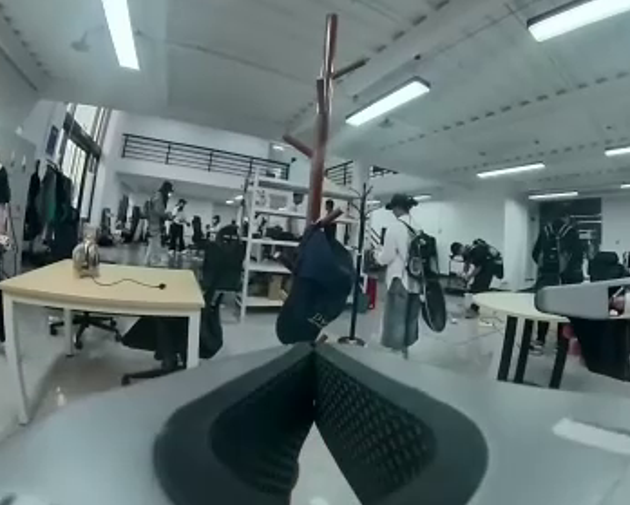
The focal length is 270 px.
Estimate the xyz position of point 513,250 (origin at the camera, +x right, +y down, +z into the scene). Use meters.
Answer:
(3.899, 0.059, 4.743)

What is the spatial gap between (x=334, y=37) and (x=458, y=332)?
3.594m

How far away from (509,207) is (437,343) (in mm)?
3593

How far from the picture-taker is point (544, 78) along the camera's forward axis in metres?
1.909

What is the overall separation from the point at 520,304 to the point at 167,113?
464.6 centimetres

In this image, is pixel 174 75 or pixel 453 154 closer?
pixel 174 75

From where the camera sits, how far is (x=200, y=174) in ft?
16.571

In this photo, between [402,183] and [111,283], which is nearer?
[111,283]

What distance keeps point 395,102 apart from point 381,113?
271 mm

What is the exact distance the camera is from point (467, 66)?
2036mm

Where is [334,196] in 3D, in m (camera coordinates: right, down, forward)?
(0.304, -0.889, 4.257)

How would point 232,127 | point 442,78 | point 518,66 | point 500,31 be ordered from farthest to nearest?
1. point 232,127
2. point 442,78
3. point 518,66
4. point 500,31

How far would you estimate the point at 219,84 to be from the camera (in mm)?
2790

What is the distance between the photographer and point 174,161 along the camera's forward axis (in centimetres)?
493.9

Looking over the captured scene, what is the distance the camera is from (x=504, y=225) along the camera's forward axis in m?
4.681

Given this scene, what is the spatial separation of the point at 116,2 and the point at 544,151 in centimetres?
568.1

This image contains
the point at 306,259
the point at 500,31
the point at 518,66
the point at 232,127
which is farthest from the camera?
the point at 232,127

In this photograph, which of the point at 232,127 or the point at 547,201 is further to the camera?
the point at 547,201

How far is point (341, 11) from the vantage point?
1.607 metres

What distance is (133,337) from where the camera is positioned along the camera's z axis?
139.2 cm

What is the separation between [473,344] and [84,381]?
357.2cm

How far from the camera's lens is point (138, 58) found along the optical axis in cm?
178.2

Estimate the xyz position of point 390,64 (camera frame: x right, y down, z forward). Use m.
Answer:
(0.671, -1.630, 2.001)
